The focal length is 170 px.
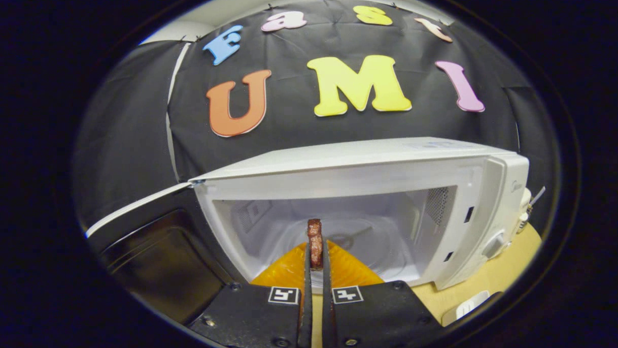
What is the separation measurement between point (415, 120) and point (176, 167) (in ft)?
3.55

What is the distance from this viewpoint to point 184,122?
0.55 m

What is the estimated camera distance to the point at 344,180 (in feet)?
0.42

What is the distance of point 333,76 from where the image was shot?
496mm

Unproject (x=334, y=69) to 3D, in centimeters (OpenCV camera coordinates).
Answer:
(9.3, -44.2, 48.8)

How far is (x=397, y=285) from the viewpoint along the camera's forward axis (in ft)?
0.19

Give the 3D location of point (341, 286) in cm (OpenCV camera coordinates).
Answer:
(1.8, 7.2, 7.1)

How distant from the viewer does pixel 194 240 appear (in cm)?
13.9

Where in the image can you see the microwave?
(369, 161)

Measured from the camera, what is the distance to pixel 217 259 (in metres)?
0.16

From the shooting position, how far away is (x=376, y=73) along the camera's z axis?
45.6cm

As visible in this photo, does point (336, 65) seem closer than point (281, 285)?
No

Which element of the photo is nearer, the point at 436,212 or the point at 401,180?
the point at 401,180

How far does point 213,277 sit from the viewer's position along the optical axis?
145 mm

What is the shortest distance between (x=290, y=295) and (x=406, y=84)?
27.22 inches

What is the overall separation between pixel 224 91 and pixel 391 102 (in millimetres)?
652

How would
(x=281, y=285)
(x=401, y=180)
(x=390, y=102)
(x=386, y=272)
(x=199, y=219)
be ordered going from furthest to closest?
1. (x=390, y=102)
2. (x=386, y=272)
3. (x=199, y=219)
4. (x=401, y=180)
5. (x=281, y=285)

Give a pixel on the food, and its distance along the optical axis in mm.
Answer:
(314, 242), 127 mm

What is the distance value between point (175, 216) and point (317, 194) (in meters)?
0.15
